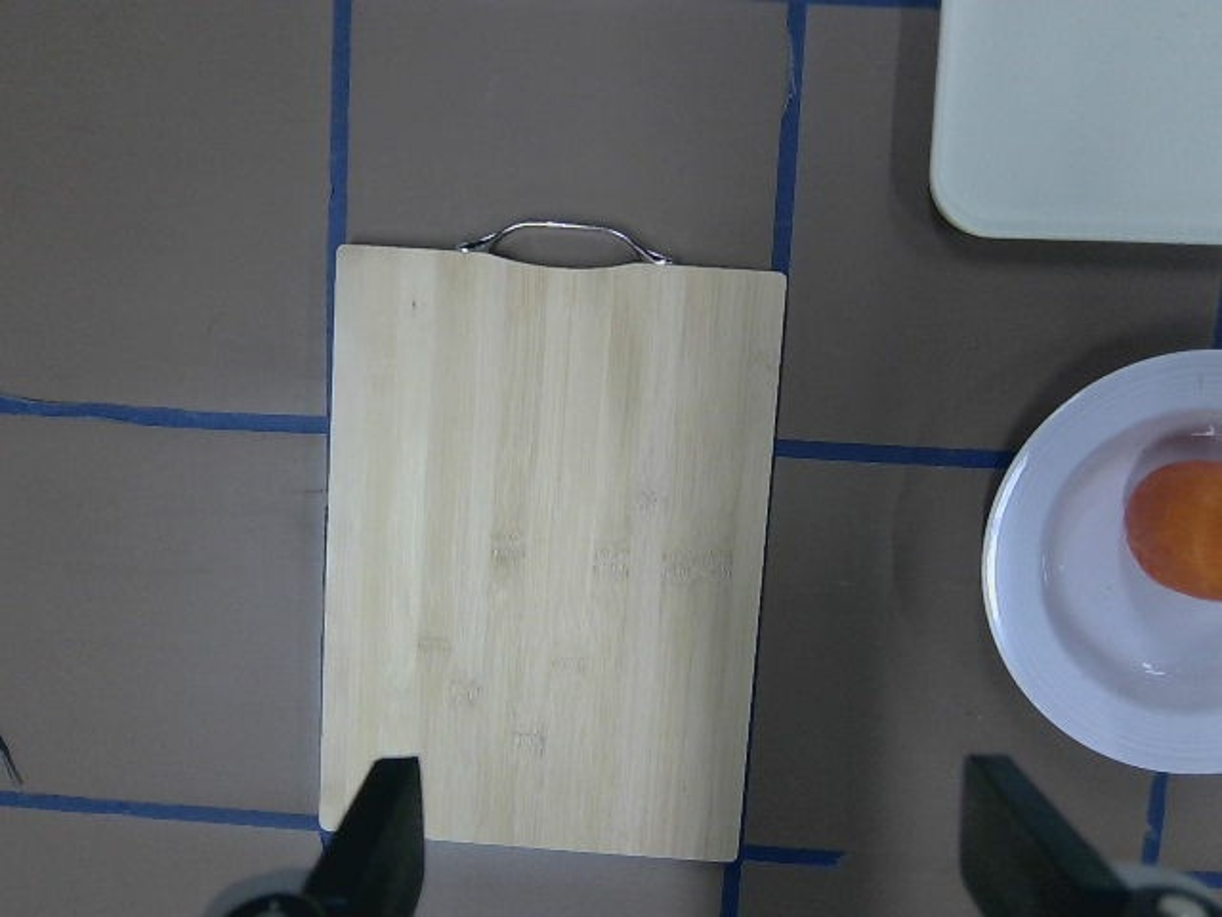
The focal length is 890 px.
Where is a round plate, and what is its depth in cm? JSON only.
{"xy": [1110, 650], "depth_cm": 48.5}
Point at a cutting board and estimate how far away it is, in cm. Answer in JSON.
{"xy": [554, 430], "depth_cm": 48.7}
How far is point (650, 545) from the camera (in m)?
0.49
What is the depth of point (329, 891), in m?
0.11
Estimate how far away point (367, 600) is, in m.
0.50
